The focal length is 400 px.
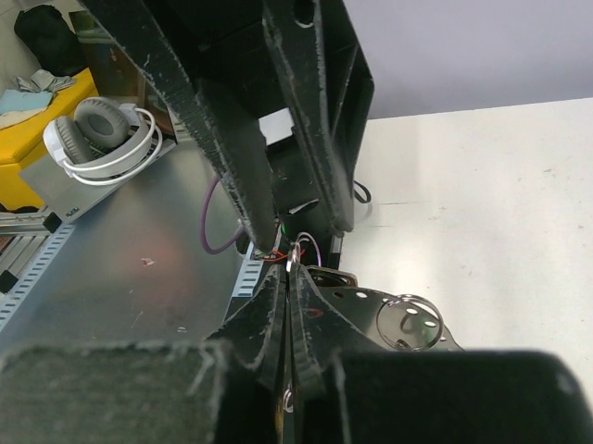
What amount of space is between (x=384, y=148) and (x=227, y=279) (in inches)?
12.43

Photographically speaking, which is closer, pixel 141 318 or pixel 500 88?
pixel 141 318

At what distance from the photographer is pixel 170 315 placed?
0.49 metres

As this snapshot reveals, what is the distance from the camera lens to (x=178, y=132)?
76.6 cm

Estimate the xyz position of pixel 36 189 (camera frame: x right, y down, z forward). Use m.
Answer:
(-0.492, -0.062, 0.748)

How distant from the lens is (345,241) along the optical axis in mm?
508

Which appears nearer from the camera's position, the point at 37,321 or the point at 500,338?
the point at 500,338

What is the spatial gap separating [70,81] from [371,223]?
270.4cm

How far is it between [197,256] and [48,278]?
244 mm

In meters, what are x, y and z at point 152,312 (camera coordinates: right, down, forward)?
(-0.183, 0.115, 0.504)

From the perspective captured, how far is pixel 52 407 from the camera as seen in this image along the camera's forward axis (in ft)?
0.10

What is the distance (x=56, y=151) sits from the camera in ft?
2.33

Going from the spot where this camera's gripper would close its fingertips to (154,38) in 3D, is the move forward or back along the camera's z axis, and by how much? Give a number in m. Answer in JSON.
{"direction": "back", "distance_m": 0.021}

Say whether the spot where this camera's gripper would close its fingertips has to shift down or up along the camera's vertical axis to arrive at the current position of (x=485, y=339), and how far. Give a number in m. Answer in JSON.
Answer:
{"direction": "down", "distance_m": 0.094}

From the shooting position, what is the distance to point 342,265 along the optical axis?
0.48 meters

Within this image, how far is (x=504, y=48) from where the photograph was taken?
25.31 inches

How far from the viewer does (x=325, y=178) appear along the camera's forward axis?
0.461 feet

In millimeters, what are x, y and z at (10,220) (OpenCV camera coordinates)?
(-516, -2, 710)

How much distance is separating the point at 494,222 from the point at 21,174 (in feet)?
2.88

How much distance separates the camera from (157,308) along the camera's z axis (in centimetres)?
50.7

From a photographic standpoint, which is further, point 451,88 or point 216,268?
point 451,88

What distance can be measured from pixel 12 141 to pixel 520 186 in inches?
97.94

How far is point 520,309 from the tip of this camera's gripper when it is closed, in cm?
33.9

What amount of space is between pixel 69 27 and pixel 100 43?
2.28 metres

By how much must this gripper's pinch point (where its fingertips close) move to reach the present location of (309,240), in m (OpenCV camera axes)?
(0.020, 0.004, 0.355)

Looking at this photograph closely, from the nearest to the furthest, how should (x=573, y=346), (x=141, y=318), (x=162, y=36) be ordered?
(x=162, y=36) < (x=573, y=346) < (x=141, y=318)

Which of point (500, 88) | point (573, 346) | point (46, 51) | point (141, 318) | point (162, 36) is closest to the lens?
point (162, 36)
